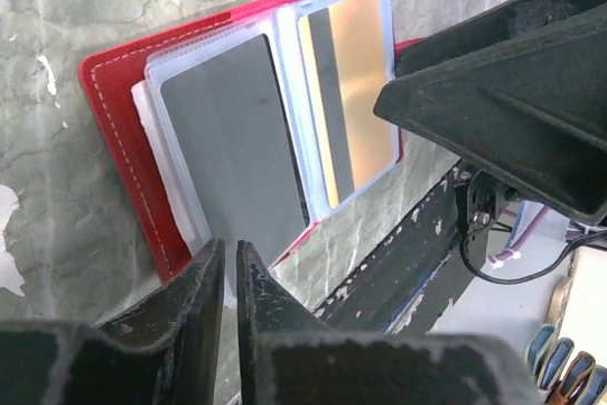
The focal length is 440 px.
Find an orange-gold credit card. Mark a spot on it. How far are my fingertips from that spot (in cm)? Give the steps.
Where the fingertips would meet: pixel (251, 254), depth ≈ 14.9 cm
Orange-gold credit card: pixel (342, 38), depth ≈ 18.3 cm
Ahead = object depth - fingertip depth = 18.3 - 14.9 = 3.4 cm
Right of the fingertips ≈ 3.8 cm
Down from the fingertips ≈ -8.6 cm
Distance = sqrt(ahead^2 + right^2 + down^2) = sqrt(3.4^2 + 3.8^2 + (-8.6)^2) = 10.0 cm
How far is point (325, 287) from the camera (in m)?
0.23
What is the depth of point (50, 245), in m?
0.13
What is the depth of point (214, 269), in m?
0.13
